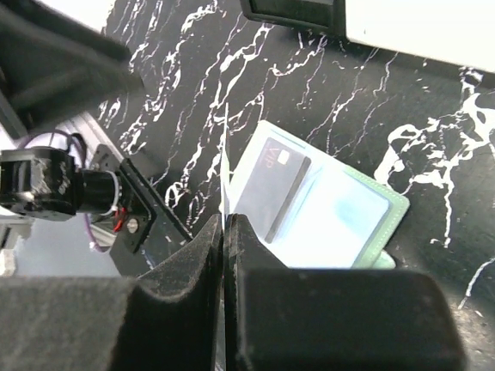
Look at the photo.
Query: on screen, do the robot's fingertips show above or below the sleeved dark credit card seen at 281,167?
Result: In the photo, the robot's fingertips are below the sleeved dark credit card seen at 281,167.
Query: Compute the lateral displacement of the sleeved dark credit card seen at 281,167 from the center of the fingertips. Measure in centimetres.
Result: 4.3 centimetres right, more or less.
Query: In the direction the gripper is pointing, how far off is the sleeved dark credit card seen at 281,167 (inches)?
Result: That'd be 4.8 inches.
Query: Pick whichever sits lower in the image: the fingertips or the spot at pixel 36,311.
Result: In the image, the spot at pixel 36,311 appears lower than the fingertips.
